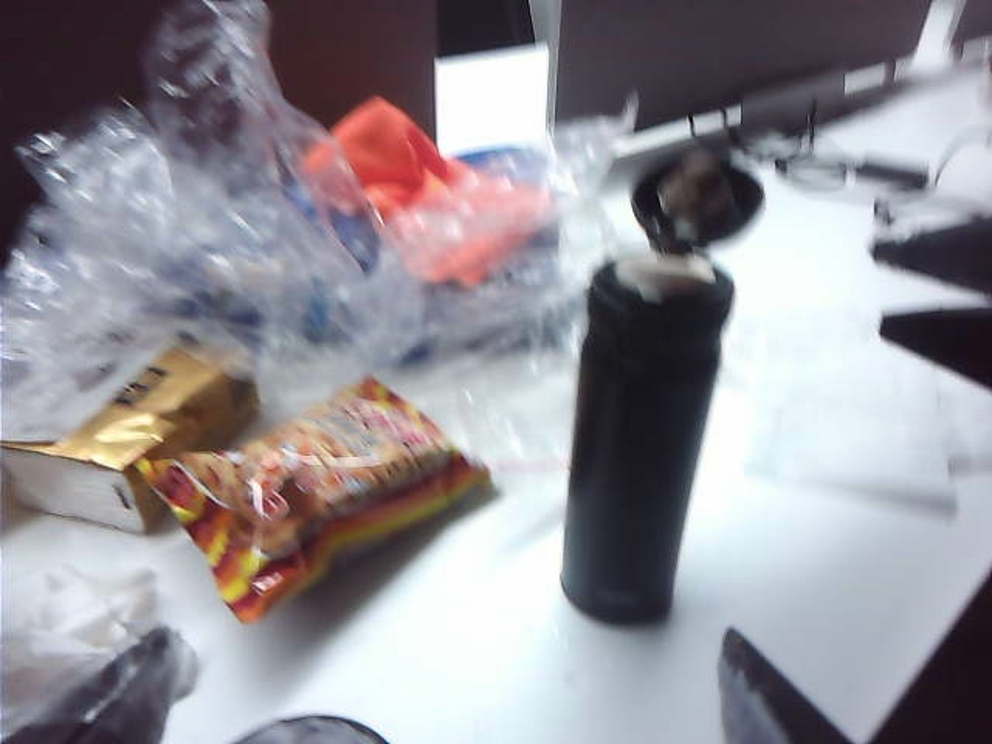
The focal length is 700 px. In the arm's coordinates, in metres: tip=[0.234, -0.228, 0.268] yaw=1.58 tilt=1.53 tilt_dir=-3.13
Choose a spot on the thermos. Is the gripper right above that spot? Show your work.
Thermos: pixel (644, 436)
Where the gripper would land: below the image
Offset right in the image ≈ 0.062 m
Offset up in the image ≈ 0.188 m
Image right, in the arm's axes = (cos(yaw), sin(yaw)) = (cos(1.58), sin(1.58)) = (-0.009, 1.000)
Image up, in the arm's axes = (-sin(yaw), cos(yaw)) = (-1.000, -0.009)
Move = offset right × image right + offset up × image up = 0.062 × (-0.009, 1.000) + 0.188 × (-1.000, -0.009) = (-0.189, 0.060) m
New position = tip + move = (0.234, -0.228) + (-0.189, 0.060) = (0.045, -0.168) m
Distance to move = √((-0.189)² + 0.060²) = 0.198 m
Lined up (within 0.02 m)? 0.198 ≥ 0.02, so no
